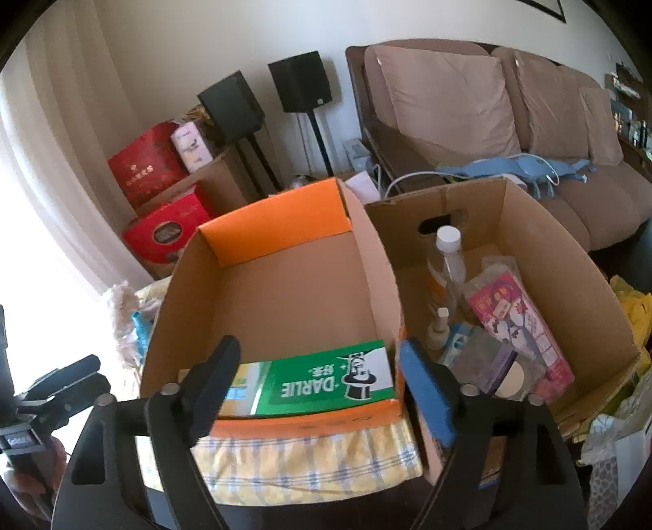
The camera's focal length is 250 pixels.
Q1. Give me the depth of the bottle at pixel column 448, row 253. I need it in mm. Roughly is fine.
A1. 256

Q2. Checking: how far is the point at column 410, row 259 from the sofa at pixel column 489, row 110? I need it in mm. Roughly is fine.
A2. 761

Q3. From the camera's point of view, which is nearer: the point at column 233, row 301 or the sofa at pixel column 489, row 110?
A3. point at column 233, row 301

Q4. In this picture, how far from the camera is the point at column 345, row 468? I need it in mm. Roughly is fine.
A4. 174

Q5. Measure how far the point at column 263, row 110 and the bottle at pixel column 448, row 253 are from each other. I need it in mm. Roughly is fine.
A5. 951

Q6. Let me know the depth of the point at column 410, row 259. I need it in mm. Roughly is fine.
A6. 389

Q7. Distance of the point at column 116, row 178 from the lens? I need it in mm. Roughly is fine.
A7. 578

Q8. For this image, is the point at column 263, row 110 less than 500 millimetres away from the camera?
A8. no

